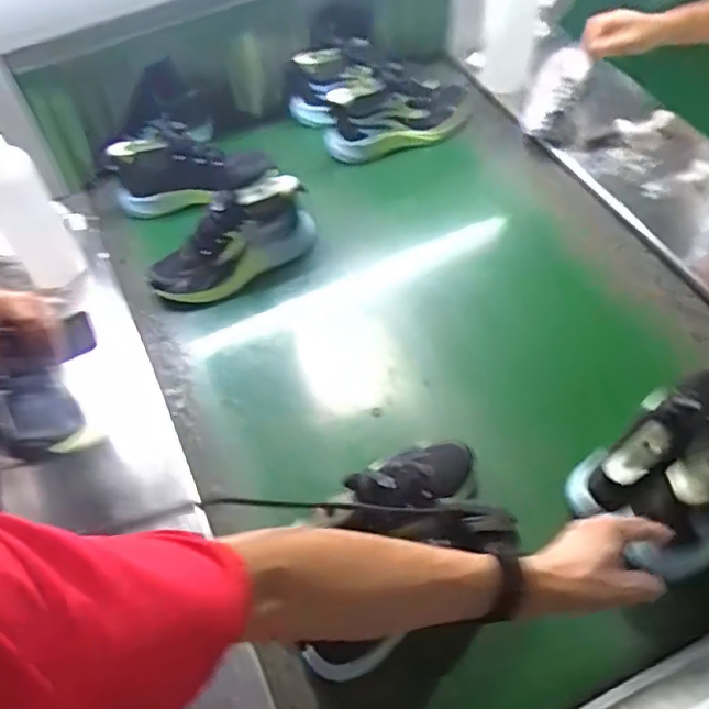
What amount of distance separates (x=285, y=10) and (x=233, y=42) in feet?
0.34

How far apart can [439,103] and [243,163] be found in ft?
1.20

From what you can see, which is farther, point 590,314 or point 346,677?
point 590,314

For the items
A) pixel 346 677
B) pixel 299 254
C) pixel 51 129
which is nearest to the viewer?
pixel 346 677

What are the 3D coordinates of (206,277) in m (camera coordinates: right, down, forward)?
(-0.233, -0.120, 1.017)

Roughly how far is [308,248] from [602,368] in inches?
23.66

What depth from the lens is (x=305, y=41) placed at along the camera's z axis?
119.0 centimetres

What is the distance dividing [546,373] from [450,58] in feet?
2.12

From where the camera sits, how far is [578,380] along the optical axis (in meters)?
1.30

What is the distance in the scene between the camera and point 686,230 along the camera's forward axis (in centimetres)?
111.0

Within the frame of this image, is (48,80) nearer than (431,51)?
Yes

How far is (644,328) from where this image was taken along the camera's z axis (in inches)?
44.83

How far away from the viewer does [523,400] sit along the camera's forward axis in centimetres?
139.1

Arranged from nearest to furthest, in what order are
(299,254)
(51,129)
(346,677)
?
(346,677) < (299,254) < (51,129)

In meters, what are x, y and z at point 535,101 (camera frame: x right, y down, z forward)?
(0.311, -0.434, 1.151)

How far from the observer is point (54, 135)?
1.21 metres

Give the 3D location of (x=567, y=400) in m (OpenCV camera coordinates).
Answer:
(0.430, 0.094, 1.334)

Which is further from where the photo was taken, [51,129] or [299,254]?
[51,129]

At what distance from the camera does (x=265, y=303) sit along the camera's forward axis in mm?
1067

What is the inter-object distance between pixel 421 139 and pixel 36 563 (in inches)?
43.94

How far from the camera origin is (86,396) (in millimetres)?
1076

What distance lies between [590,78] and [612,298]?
38.9cm

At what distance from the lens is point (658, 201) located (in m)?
1.10
